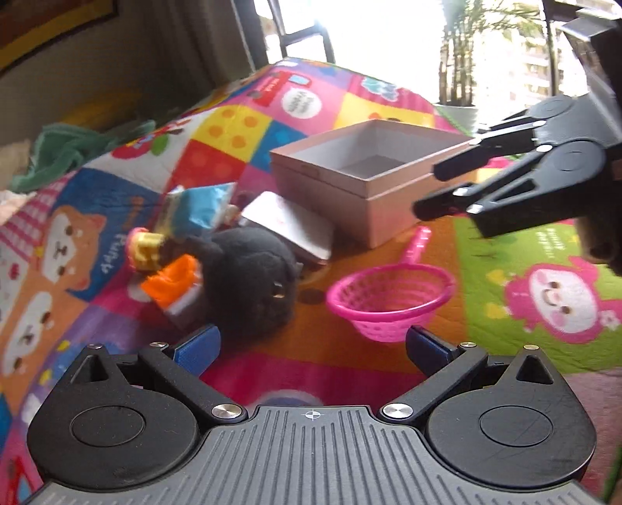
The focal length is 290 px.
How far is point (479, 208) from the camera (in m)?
0.136
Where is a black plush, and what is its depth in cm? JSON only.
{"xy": [249, 280], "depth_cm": 17.5}
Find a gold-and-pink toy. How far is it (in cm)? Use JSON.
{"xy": [145, 249], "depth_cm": 28.9}
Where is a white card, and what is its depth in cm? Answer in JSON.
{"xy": [288, 225], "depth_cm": 26.0}
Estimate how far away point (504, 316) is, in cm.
17.6
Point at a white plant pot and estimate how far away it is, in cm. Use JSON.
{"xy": [459, 113], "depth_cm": 140.6}
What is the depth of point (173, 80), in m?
0.813
